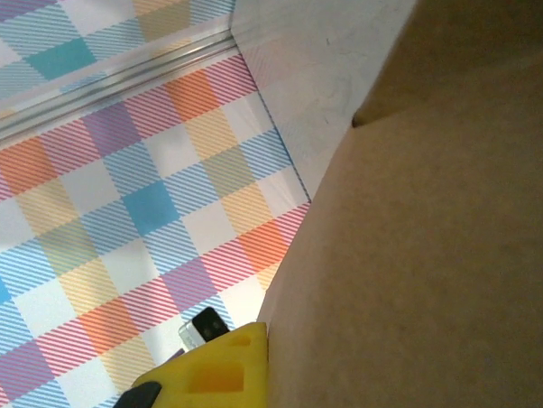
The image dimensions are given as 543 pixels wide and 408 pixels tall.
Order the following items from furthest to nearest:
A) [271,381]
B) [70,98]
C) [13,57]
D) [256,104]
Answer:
[256,104] → [70,98] → [13,57] → [271,381]

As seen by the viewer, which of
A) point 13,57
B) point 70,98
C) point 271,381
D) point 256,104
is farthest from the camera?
point 256,104

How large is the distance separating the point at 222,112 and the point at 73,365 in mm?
585

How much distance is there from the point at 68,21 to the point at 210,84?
30.4 cm

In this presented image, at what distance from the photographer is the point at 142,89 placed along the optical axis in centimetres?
71.1

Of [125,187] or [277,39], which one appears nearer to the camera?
[277,39]

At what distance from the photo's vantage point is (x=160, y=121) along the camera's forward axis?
2.355ft

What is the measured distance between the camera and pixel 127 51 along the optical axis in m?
0.619

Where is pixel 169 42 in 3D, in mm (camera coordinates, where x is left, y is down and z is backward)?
(192, -301, -658)

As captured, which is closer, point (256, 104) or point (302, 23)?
point (302, 23)

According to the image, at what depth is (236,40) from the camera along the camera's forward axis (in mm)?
685

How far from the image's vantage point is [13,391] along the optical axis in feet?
2.138

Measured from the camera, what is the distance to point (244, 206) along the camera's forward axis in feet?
2.460

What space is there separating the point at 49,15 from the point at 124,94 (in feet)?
0.836

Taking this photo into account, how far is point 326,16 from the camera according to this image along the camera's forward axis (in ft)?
1.239

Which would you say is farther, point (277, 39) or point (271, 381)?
point (277, 39)

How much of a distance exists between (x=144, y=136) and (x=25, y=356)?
0.480 meters

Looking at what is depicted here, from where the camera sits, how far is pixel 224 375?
0.071 m

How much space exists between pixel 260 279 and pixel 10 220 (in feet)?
1.637

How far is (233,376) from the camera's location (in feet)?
0.234

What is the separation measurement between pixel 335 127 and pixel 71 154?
51.7 centimetres

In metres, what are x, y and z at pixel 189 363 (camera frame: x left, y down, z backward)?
(0.016, 0.032, -0.069)

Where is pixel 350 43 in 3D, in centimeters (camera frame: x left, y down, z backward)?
(-8.0, -16.3, -36.2)
